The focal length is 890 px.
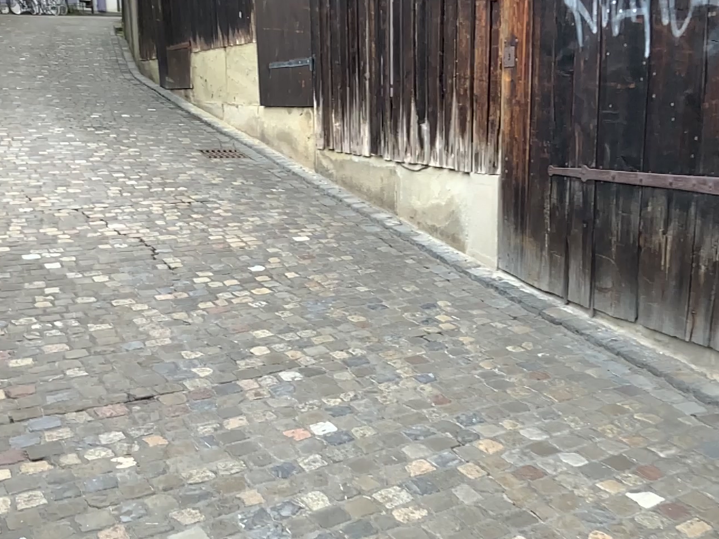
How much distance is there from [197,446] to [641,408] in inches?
64.9

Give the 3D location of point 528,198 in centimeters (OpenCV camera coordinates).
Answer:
(89, -37, 468)

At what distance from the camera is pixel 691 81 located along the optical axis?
3501 millimetres

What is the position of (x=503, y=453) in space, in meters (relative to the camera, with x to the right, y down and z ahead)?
(0.49, 0.62, 2.97)

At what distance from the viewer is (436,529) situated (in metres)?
2.52

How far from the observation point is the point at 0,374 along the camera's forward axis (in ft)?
11.6

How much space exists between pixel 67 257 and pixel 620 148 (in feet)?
10.0

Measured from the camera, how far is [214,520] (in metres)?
2.56

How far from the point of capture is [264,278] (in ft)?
16.1

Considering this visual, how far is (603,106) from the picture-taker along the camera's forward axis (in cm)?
404

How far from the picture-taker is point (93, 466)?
9.41 ft

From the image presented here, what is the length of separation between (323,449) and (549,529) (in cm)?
83

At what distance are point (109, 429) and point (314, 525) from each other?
961mm

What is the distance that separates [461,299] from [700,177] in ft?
4.97

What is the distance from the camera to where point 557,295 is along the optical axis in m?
4.57

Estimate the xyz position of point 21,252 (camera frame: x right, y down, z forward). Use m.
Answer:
(-1.89, -0.09, 5.13)

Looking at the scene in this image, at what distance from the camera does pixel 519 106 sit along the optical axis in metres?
4.66
